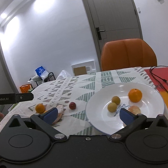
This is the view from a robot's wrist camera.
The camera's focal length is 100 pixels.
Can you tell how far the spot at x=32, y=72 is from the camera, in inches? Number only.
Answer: 83.9
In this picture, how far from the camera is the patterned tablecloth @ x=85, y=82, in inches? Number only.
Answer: 18.5
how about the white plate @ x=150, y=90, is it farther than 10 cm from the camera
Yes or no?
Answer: yes
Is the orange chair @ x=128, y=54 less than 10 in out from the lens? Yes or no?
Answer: no
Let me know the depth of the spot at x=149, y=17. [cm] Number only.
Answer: 82.7
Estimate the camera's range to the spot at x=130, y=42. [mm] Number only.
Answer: 695
